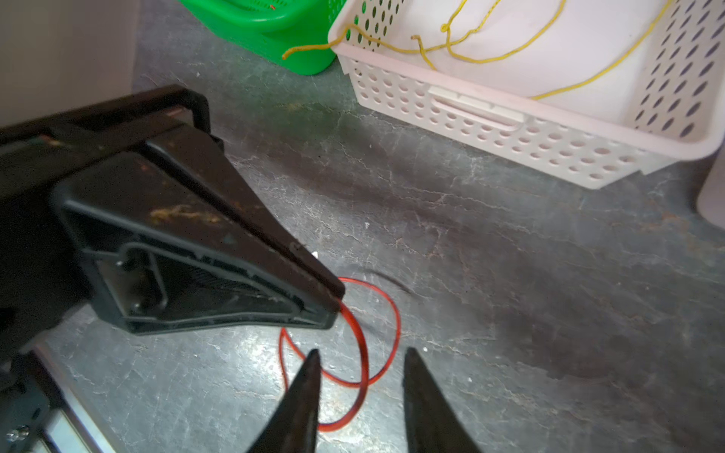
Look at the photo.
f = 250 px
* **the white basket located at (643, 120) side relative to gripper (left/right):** Right
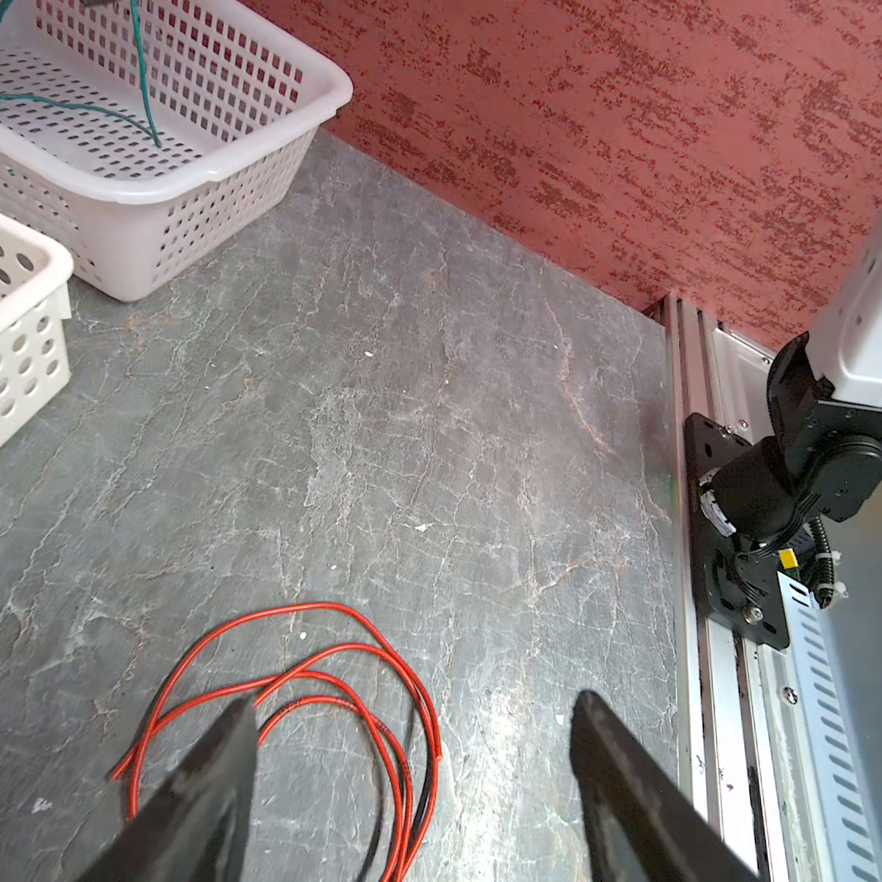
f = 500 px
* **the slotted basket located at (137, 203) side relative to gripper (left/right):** Left
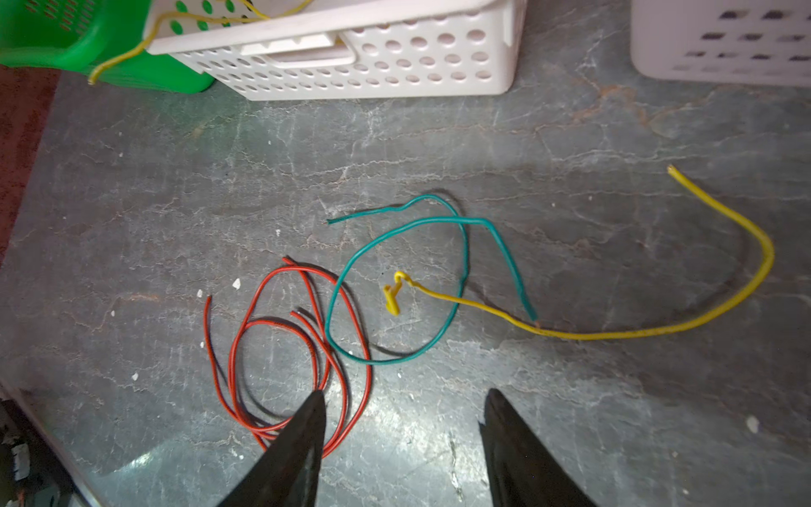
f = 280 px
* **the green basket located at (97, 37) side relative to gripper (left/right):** Left
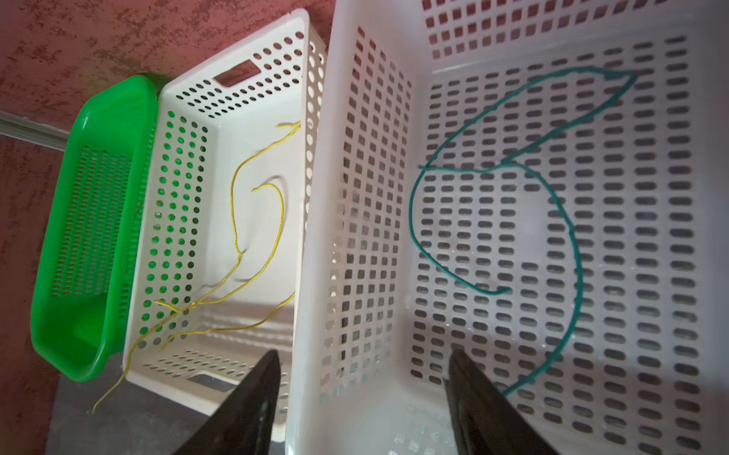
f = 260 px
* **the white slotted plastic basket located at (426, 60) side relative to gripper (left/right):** Right
